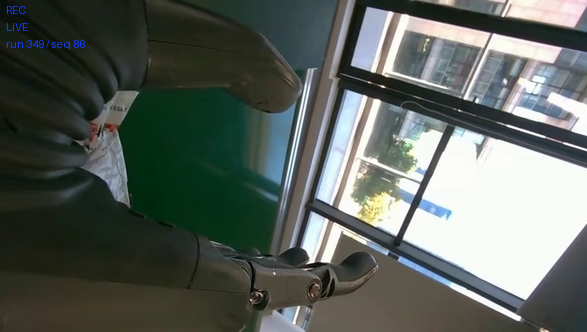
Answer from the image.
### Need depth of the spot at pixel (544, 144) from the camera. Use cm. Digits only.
180

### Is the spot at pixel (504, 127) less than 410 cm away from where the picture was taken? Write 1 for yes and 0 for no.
1

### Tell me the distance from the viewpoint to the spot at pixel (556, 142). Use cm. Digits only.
178

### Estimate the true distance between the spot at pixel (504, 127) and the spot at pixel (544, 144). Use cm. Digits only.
23

